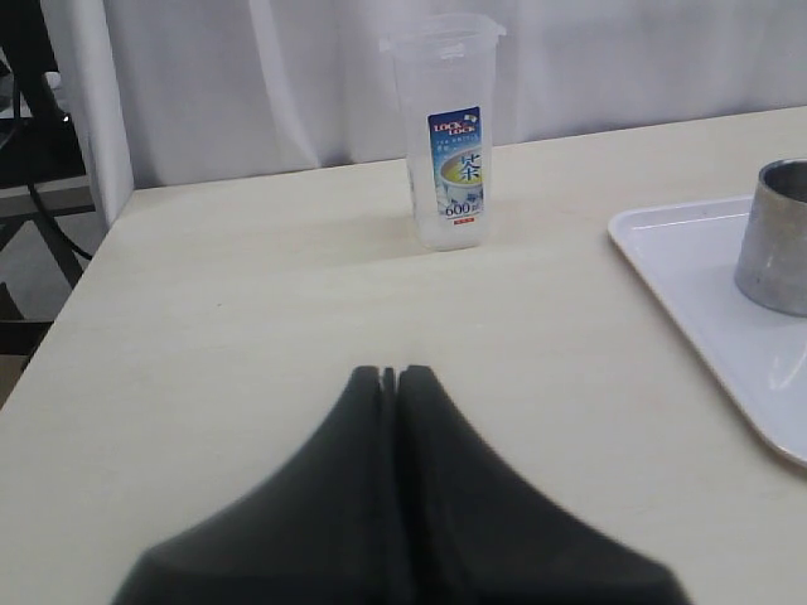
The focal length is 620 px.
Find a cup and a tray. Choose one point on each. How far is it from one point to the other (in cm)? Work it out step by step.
Cup: at (772, 265), depth ≈ 40.0 cm
Tray: at (682, 246), depth ≈ 48.0 cm
Difference in the image plane ≈ 2.6 cm
Depth difference = 48.0 - 40.0 = 8.0 cm
Total distance = √(difference in the image plane² + depth difference²) = √(2.6² + 8.0²) = 8.4 cm
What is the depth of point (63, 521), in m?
0.326
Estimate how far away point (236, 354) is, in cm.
42.5
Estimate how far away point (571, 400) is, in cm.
36.0
